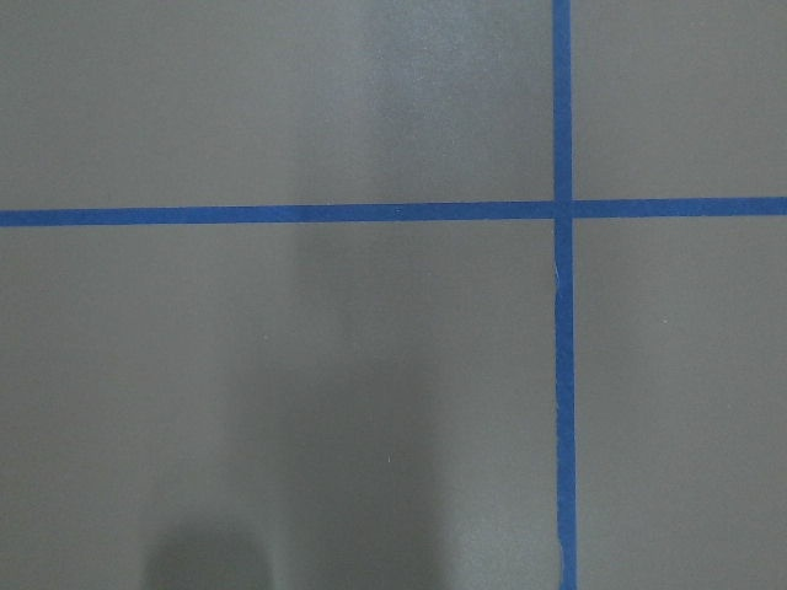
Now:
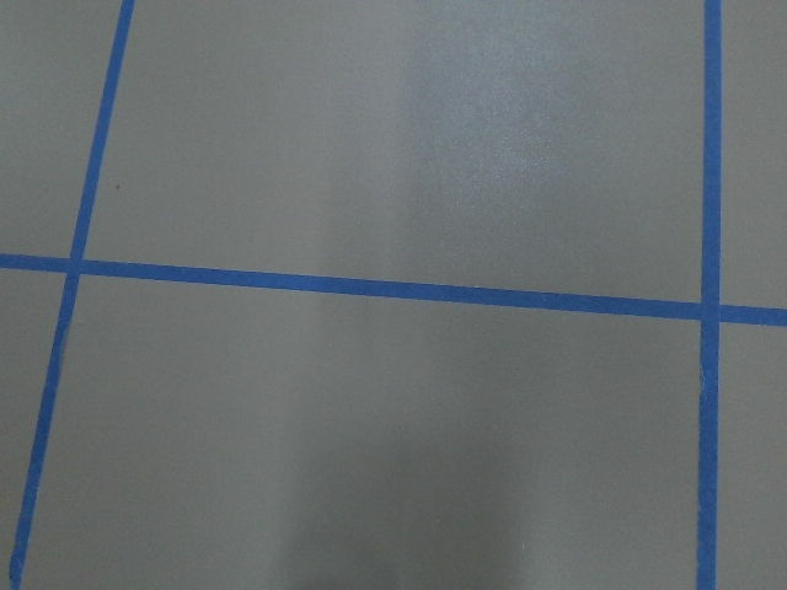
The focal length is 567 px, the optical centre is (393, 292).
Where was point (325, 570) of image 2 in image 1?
[197, 503]
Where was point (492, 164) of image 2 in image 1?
[336, 70]
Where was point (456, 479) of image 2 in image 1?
[320, 401]
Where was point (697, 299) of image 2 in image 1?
[551, 197]
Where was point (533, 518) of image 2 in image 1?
[397, 431]
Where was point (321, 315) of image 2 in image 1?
[170, 247]
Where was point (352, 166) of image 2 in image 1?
[188, 84]
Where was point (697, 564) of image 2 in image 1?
[557, 459]
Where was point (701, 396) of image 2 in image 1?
[556, 295]
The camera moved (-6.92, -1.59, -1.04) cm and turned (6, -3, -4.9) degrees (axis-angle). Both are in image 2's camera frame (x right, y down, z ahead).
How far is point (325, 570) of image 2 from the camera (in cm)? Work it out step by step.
Match in image 1: (197, 503)
Lens distortion: small
With the camera's turn undone = (197, 503) rotated by (-6, 3, 4.9) degrees = (202, 552)
Shift in x = 202 - 325 = -123 px
Pixels from centre = 202 - 393 = -191 px
Depth = (focal length · move right - pixels from centre · move ahead) / shift = (567 · (-6.92) - (-191) · (-1.04)) / (-123) = (-3923.64 - 198.64) / (-123) = -4122.28 / (-123) = 33.5 cm
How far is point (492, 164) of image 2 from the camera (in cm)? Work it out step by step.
Match in image 1: (336, 70)
Lens distortion: small
With the camera's turn undone = (336, 70) rotated by (-6, 3, 4.9) degrees = (383, 134)
Shift in x = 383 - 492 = -109 px
Pixels from centre = 383 - 393 = -10 px
Depth = (focal length · move right - pixels from centre · move ahead) / shift = (567 · (-6.92) - (-10) · (-1.04)) / (-109) = (-3923.64 - 10.4) / (-109) = -3934.04 / (-109) = 36.1 cm
